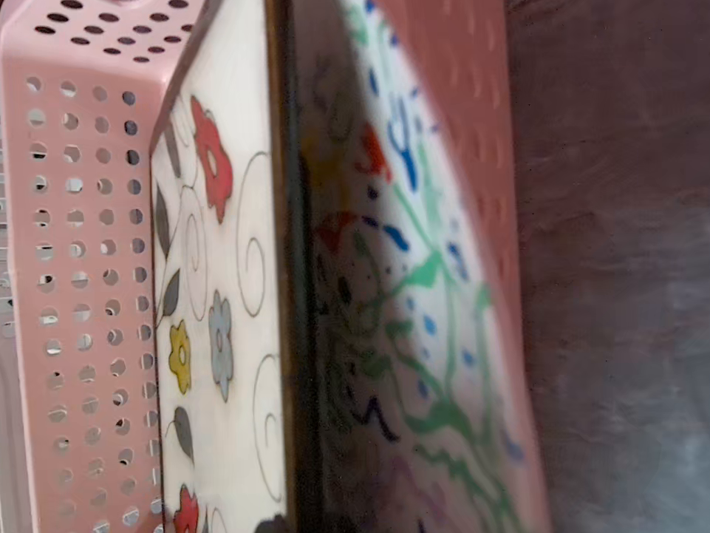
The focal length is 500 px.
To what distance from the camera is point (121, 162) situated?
0.790ft

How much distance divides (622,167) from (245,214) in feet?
0.343

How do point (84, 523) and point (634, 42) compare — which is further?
point (84, 523)

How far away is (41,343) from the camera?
0.718ft

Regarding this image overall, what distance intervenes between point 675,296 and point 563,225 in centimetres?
3.2

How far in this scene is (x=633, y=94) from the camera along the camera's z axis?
0.142m

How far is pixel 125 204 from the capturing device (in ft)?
0.793

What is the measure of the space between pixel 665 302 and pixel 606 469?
0.047m

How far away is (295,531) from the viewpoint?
80 mm

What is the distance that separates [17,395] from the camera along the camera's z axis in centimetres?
24.0

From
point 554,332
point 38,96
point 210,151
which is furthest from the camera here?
point 38,96

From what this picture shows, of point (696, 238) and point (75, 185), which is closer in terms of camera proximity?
point (696, 238)

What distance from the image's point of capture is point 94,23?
20.7 centimetres

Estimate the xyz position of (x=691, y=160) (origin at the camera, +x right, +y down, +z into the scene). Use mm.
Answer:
(83, -25, 135)

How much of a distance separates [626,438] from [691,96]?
3.37 inches

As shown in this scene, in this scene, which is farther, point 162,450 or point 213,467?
point 162,450

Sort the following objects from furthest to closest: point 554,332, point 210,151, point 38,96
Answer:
point 38,96, point 554,332, point 210,151

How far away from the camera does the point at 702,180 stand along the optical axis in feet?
0.440

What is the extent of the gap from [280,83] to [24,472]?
0.258 m

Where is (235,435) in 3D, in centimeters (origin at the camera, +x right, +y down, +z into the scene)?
(-3.0, 3.9, 12.0)

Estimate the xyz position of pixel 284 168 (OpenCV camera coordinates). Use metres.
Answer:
(-0.013, -0.016, 0.086)

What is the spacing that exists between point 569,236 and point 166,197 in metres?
0.147

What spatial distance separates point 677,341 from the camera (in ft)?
0.459
